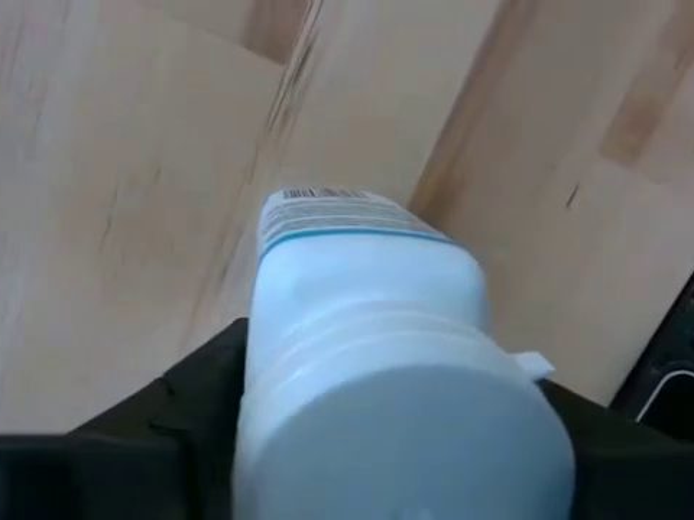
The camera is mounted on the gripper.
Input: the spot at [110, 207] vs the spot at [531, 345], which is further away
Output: spot at [531, 345]
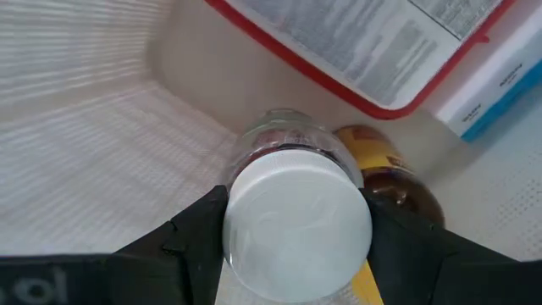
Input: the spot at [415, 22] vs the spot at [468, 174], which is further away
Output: spot at [468, 174]
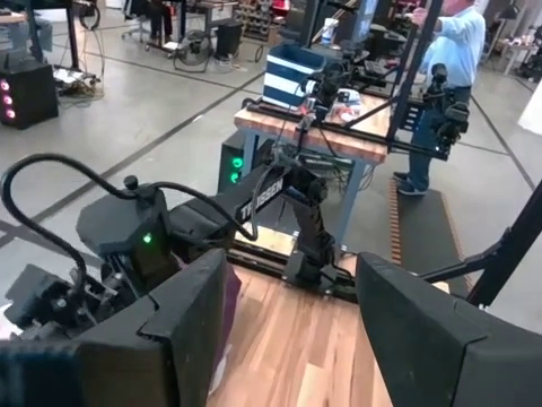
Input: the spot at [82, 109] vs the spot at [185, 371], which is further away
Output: spot at [82, 109]
